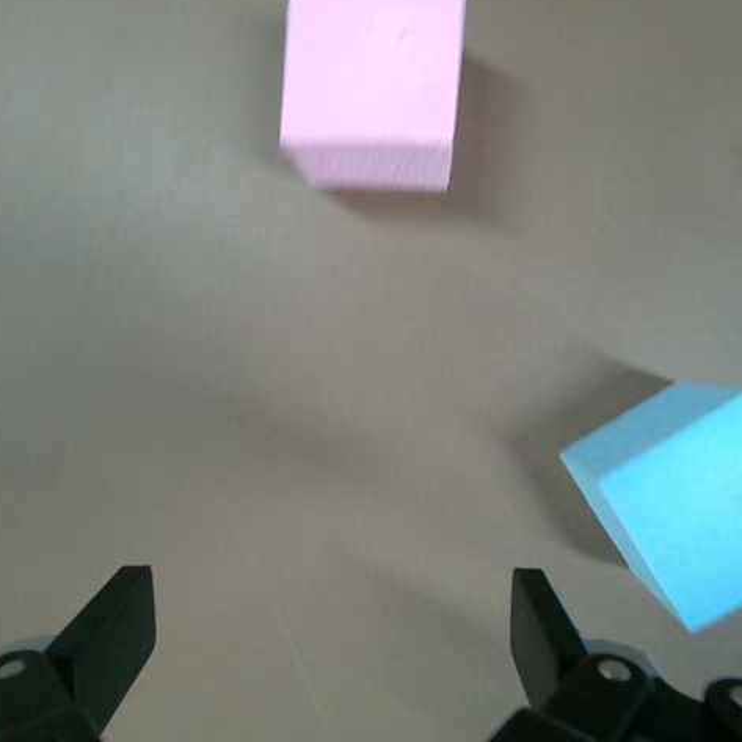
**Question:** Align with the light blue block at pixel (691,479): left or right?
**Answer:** right

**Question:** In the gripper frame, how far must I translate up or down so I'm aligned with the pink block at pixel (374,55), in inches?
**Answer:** up 6 in

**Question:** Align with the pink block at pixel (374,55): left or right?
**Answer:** right

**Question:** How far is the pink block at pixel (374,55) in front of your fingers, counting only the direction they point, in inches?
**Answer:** around 2 in

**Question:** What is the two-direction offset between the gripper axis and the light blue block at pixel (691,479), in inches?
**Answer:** right 5 in; up 1 in

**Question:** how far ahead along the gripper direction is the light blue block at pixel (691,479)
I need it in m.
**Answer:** around 0.04 m

